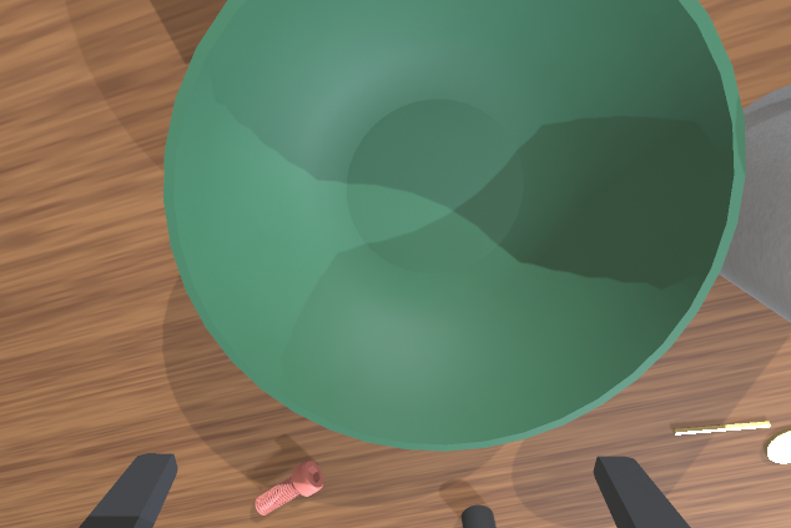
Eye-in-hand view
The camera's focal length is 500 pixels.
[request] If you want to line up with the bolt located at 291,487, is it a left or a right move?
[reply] left
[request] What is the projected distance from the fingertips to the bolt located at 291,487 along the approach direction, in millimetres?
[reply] 113
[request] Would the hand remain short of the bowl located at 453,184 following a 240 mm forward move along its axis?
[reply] no
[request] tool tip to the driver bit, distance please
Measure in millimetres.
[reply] 223
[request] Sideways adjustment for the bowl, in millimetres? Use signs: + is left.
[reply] -26
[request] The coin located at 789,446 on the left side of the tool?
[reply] no
